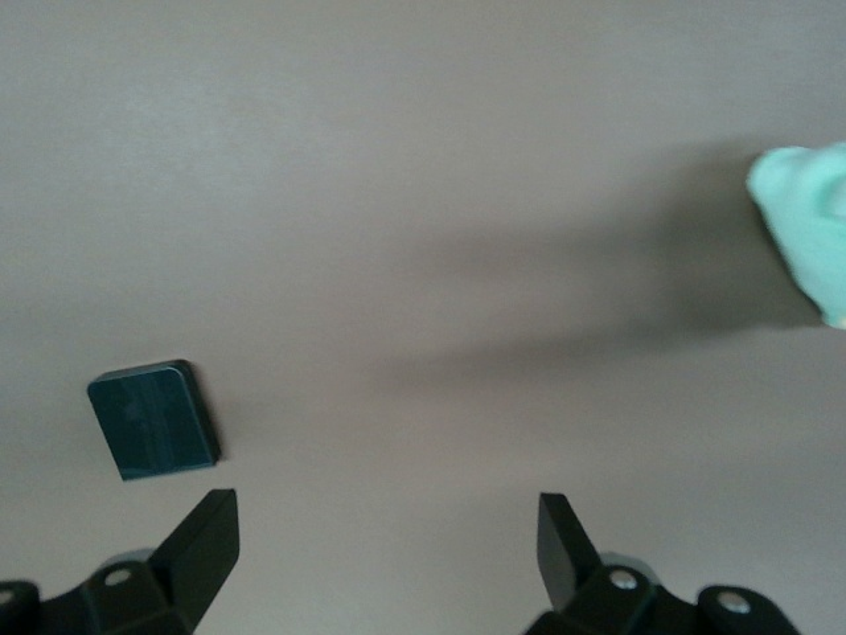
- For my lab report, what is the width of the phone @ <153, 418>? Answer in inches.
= 3.1
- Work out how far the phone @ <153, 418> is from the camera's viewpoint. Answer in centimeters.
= 37.0
